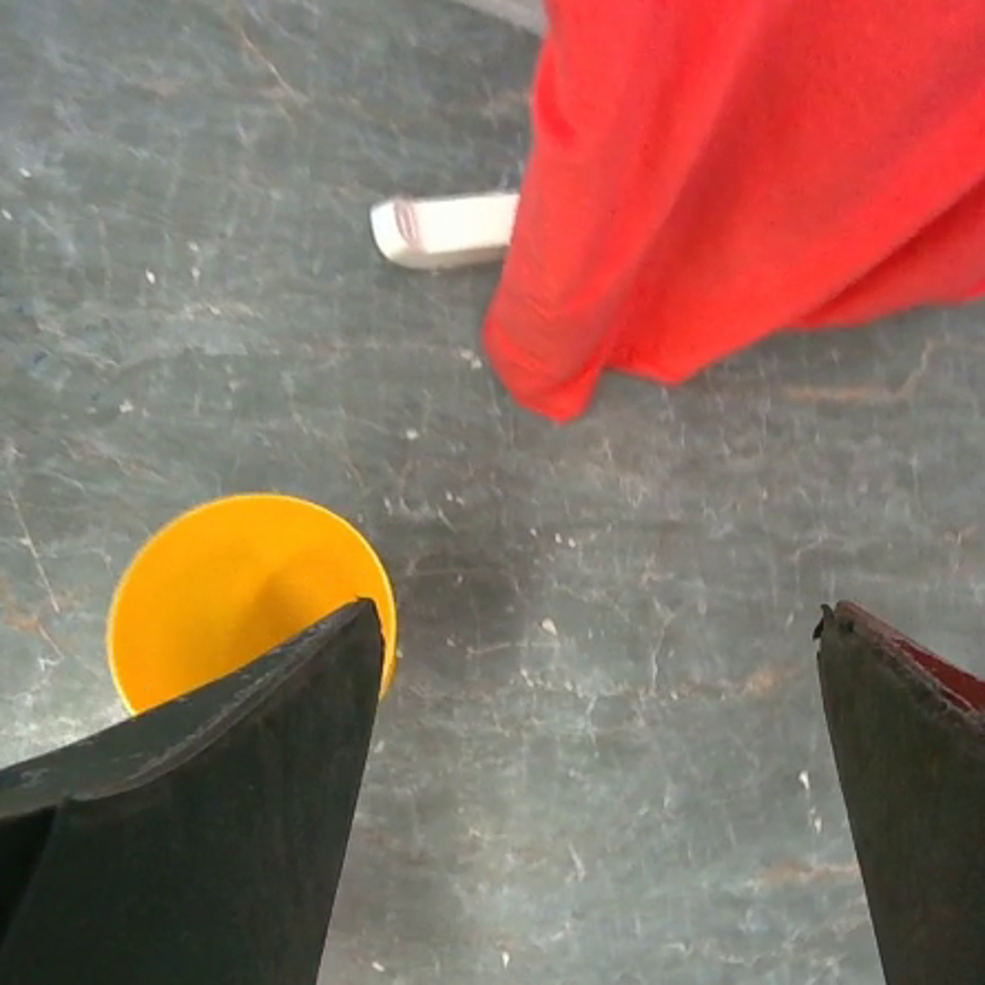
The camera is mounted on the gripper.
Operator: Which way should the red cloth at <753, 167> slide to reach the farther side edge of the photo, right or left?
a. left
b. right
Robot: a
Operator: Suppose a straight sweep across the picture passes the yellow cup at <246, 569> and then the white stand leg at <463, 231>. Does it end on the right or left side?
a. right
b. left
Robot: a
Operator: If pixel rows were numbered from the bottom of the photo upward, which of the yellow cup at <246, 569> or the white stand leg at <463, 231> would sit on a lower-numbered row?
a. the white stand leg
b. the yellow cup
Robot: b
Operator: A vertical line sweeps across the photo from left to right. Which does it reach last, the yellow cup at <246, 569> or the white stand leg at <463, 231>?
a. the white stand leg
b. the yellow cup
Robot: a
